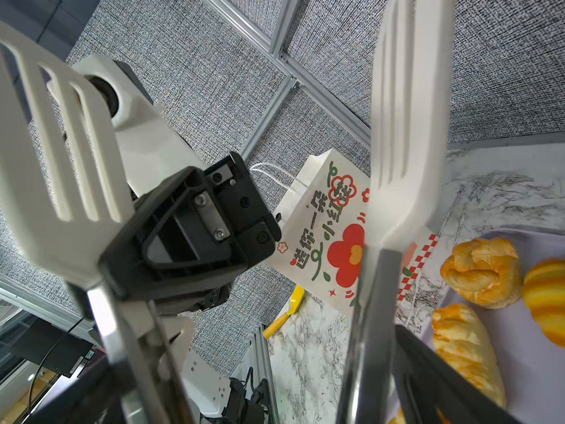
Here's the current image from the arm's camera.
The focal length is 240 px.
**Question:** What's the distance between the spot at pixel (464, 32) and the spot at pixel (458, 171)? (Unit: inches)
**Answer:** About 9.9 in, straight-line.

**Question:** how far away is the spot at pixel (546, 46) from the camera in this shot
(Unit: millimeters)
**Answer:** Somewhere near 306 mm.

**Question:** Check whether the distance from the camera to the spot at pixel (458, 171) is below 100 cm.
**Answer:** yes

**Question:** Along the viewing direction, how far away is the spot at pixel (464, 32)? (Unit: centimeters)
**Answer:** It's roughly 35.1 cm from the lens.

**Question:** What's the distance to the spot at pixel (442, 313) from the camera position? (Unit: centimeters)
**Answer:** The spot at pixel (442, 313) sits about 33.9 cm away.

